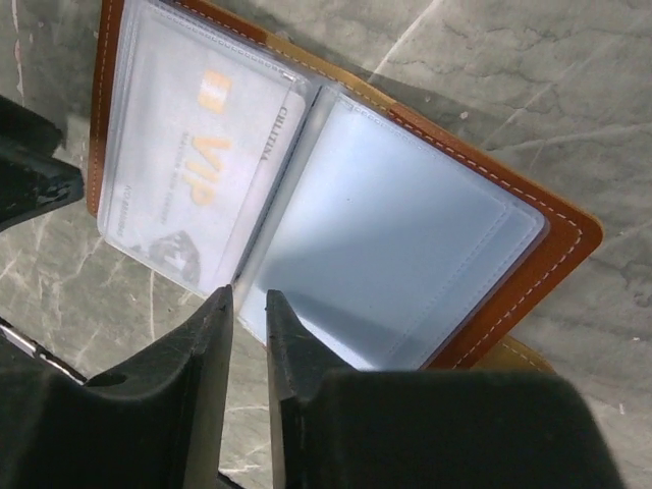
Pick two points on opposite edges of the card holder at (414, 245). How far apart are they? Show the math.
Actual span ≈ 16.3 cm
Edge pixels: (96, 82), (510, 328)
Span in pixels = √((510 − 96)² + (328 − 82)²) = 482 px
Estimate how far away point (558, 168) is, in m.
0.111
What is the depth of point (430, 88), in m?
0.117
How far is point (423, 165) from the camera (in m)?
0.117
